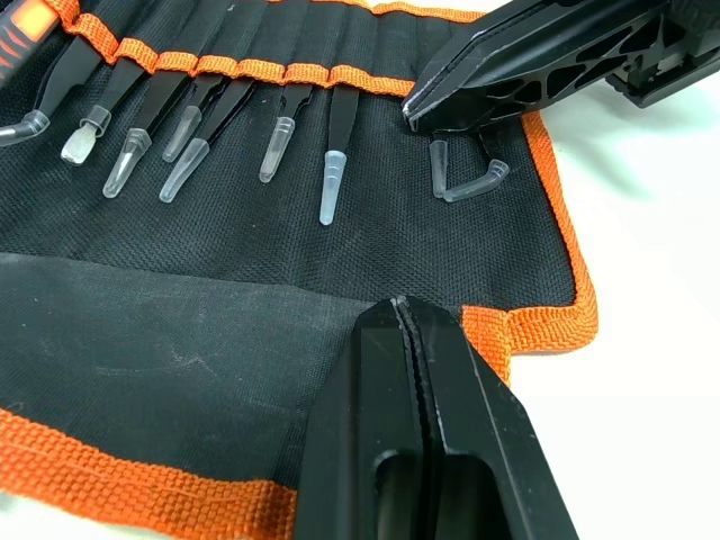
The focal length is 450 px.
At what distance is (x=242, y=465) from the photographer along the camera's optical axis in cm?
8.0

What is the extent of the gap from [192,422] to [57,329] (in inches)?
1.37

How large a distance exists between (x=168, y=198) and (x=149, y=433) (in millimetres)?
59

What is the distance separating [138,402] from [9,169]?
69mm

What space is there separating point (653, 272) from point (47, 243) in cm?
15.8

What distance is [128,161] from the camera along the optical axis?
0.117 metres

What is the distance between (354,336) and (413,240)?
4.2 centimetres

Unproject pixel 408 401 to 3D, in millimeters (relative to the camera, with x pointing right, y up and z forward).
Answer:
(7, -19, 63)

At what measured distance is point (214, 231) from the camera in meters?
0.109

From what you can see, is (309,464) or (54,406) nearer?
(309,464)

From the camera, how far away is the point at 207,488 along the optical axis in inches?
3.01

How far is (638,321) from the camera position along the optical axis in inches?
4.47

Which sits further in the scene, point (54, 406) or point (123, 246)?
point (123, 246)

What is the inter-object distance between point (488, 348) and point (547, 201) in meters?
0.057

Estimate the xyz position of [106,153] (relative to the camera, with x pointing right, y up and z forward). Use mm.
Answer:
(-69, 31, 119)

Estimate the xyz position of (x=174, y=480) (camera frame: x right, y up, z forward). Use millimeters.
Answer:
(-32, -37, 76)

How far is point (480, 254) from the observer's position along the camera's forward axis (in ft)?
0.377

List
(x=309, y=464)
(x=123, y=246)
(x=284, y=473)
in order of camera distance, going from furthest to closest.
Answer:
(x=123, y=246), (x=284, y=473), (x=309, y=464)

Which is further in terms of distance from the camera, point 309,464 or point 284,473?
point 284,473

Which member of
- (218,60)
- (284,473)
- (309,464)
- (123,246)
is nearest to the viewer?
(309,464)

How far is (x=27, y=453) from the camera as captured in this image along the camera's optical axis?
0.244 ft

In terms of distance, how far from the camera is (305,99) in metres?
0.143

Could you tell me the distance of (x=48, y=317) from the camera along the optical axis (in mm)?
90
